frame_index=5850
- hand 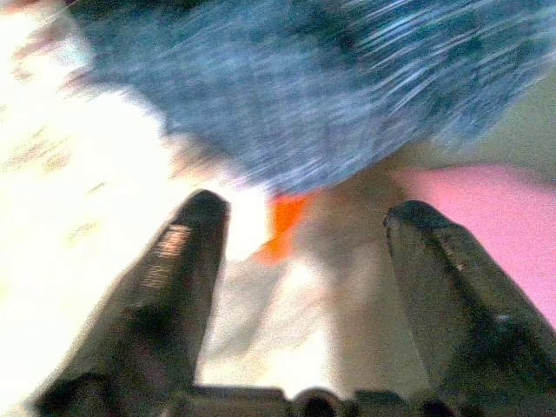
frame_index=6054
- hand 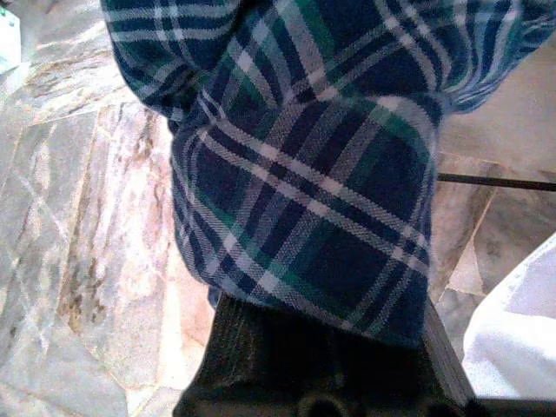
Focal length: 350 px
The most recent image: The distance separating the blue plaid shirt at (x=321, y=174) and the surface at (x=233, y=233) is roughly 18 mm.
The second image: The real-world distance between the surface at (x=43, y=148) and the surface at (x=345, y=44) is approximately 1365 mm.
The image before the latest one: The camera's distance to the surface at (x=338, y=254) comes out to 995 mm.
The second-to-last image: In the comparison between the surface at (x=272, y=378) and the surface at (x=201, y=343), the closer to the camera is the surface at (x=201, y=343).
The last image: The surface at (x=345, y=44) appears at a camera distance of 59 mm.
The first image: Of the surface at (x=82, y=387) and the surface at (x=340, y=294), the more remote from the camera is the surface at (x=340, y=294).
